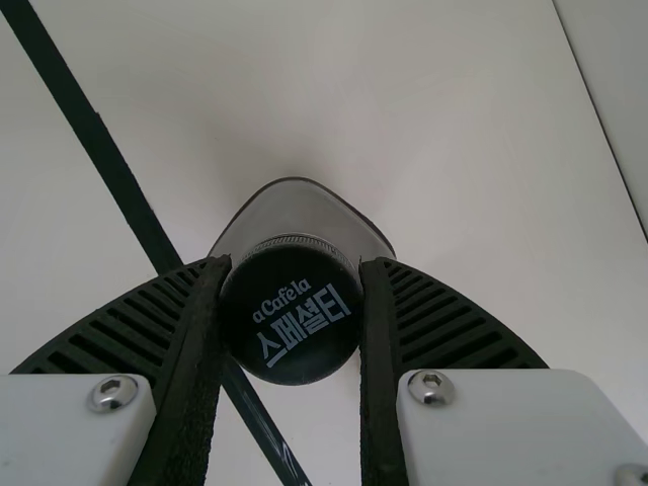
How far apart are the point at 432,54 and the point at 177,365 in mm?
258

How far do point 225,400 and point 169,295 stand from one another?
0.704ft

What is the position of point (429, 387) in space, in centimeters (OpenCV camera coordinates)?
(1.7, 2.3, 6.3)

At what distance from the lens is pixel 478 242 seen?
10.98 inches

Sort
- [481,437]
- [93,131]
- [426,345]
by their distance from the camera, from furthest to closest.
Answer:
[93,131] → [426,345] → [481,437]

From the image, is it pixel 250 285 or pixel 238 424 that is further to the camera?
pixel 238 424

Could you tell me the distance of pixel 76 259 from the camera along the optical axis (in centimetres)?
26.8

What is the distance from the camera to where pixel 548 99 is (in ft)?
0.881

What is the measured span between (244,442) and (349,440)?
7.7 centimetres

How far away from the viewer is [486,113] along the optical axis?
26.8 centimetres

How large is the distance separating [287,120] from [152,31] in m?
0.102

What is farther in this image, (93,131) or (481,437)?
(93,131)

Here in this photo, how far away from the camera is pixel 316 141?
0.871ft

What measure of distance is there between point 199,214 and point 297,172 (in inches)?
2.81

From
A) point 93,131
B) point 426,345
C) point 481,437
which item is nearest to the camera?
point 481,437

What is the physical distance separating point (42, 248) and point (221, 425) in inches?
6.89

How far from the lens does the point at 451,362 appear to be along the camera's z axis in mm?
77

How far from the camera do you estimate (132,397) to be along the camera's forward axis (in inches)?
2.42

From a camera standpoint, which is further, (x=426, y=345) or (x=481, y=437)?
(x=426, y=345)

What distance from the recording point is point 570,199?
0.278 meters

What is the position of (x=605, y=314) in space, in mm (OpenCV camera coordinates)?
(207, 53, 290)

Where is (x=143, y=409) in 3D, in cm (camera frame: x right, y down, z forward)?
(-2.8, 2.6, 6.1)

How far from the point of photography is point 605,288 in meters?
0.287
